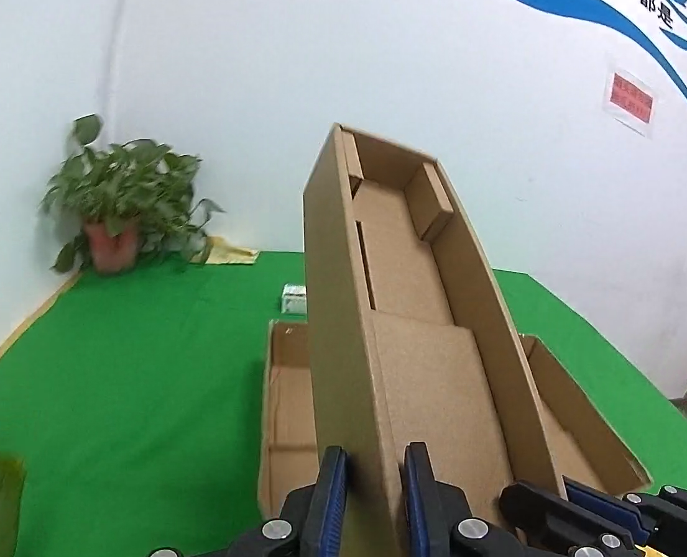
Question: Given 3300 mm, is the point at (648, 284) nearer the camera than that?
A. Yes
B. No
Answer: A

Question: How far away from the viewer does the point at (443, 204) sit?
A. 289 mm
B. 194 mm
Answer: A

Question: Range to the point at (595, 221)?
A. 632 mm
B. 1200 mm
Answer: B

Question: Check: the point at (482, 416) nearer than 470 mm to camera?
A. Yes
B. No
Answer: A

